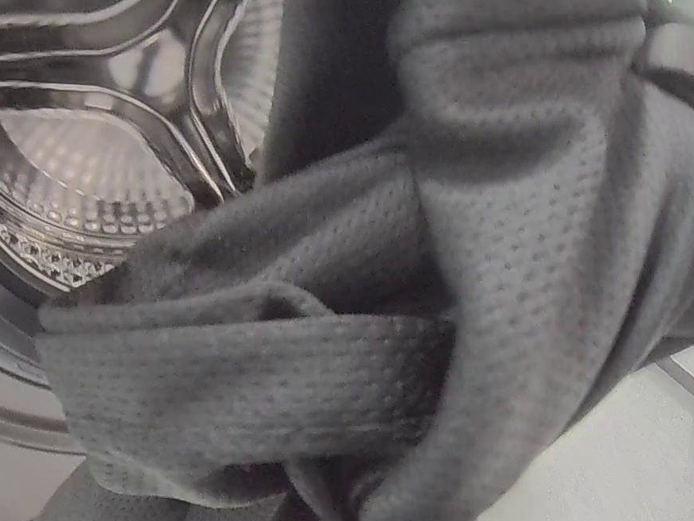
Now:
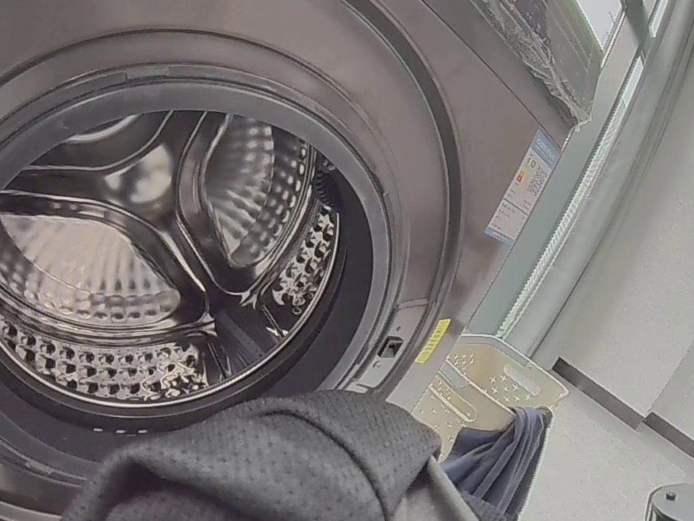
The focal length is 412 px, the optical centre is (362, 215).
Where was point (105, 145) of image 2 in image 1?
[111, 25]
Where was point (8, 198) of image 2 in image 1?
[8, 91]
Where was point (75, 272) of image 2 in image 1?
[82, 180]
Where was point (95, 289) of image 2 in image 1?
[103, 198]
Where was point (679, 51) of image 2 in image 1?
out of view
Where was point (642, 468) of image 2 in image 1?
[655, 406]
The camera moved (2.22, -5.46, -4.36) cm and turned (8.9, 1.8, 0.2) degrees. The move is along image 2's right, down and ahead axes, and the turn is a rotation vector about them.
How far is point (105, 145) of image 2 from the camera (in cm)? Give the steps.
Match in image 1: (111, 25)
Lens distortion: too large to triangulate
Depth by eye ≈ 42.2 cm
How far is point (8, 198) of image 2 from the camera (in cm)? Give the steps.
Match in image 1: (8, 91)
Lens distortion: too large to triangulate
Depth by eye ≈ 38.9 cm
